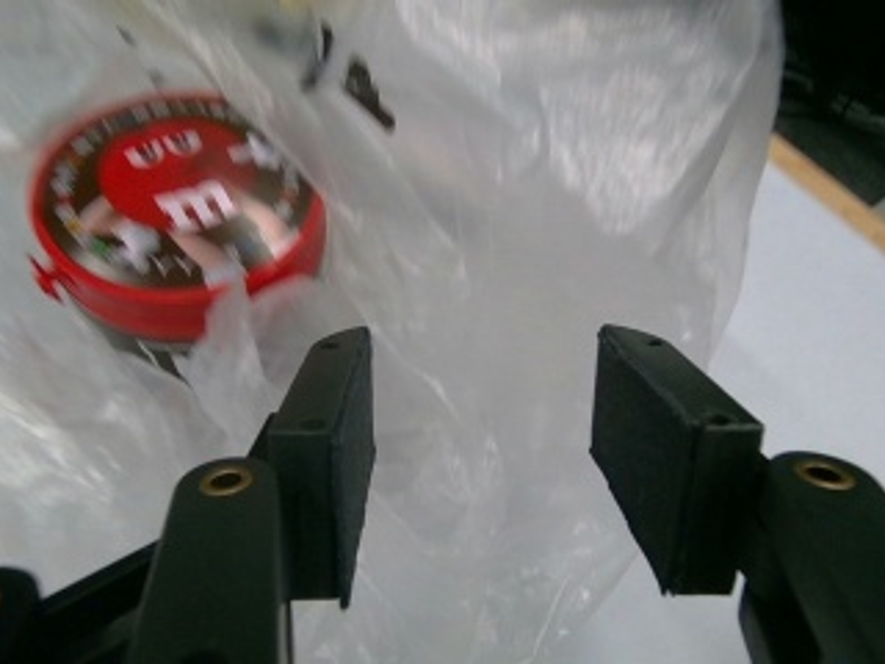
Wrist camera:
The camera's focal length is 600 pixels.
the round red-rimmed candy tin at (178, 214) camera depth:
129 millimetres
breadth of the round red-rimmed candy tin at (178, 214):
59 millimetres
